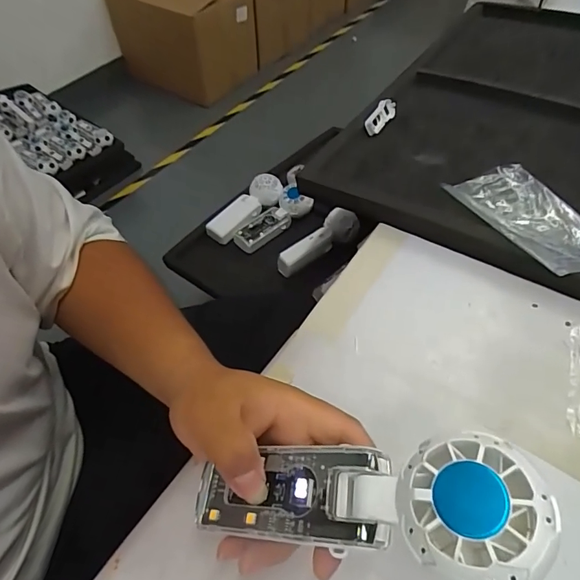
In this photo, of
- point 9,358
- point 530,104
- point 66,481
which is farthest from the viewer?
point 530,104

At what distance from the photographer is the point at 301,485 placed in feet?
0.697

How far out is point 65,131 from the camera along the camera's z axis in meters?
1.526

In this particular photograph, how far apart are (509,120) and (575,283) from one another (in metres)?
0.246

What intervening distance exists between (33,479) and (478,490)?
0.326m

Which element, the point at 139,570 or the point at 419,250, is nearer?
the point at 139,570

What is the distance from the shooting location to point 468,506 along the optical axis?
0.554 feet

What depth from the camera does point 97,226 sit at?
15.59 inches

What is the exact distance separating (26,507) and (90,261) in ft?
0.649

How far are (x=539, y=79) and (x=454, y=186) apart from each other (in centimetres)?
34.3

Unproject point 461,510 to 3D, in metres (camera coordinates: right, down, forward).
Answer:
(0.067, 0.086, 0.169)

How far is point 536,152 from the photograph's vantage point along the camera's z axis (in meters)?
0.474

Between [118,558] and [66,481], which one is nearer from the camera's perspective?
[118,558]

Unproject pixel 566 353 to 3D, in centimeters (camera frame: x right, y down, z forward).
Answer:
(21.3, 4.9, 33.3)

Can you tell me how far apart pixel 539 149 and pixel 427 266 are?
0.218 meters

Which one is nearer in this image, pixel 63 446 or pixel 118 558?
pixel 118 558

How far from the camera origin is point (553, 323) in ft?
1.153

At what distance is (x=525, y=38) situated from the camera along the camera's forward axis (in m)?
0.680

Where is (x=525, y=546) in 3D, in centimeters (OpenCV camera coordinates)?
(8.6, 9.3, 15.7)

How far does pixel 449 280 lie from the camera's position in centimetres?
38.1

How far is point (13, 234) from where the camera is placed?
31.3 centimetres

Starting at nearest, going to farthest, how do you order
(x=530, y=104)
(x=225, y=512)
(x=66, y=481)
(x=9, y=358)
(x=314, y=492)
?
(x=314, y=492), (x=225, y=512), (x=9, y=358), (x=66, y=481), (x=530, y=104)

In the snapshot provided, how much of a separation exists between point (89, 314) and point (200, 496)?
7.59 inches
